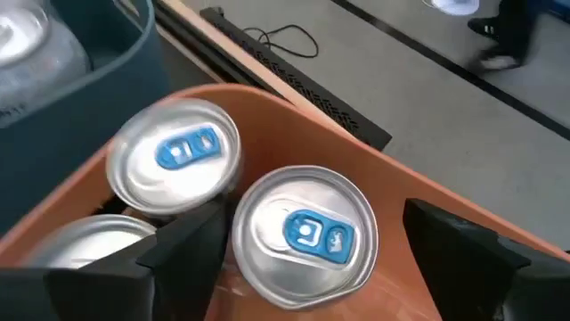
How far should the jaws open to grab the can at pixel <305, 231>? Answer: The true width of the can at pixel <305, 231> is 5 centimeters.
